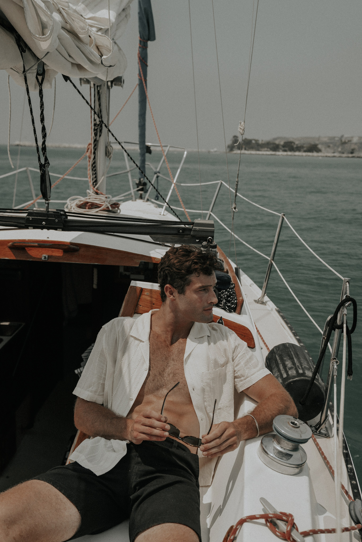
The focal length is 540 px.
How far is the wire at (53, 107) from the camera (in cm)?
290.0
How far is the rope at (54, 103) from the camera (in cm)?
290.0
